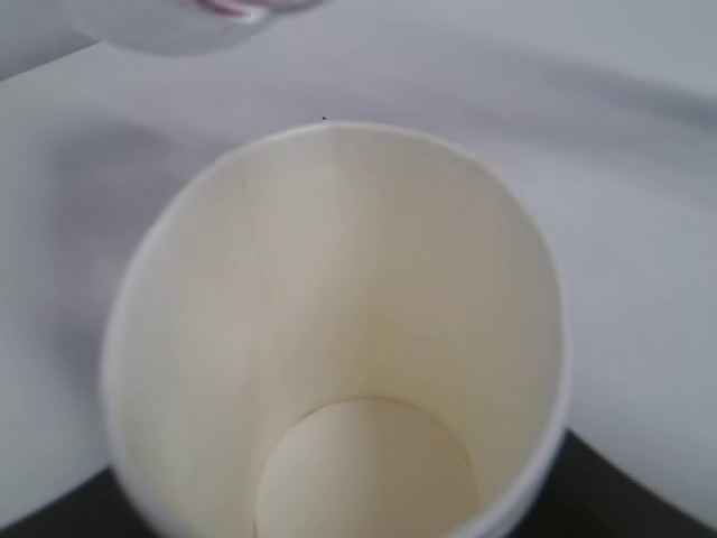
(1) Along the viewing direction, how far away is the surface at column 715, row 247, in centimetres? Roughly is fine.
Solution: around 28cm
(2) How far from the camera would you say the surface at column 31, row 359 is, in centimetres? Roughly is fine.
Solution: around 23cm
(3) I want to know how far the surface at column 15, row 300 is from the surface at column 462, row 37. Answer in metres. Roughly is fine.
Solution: around 0.36m
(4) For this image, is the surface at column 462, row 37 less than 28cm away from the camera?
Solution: no
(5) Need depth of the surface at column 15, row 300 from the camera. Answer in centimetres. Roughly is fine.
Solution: around 25cm
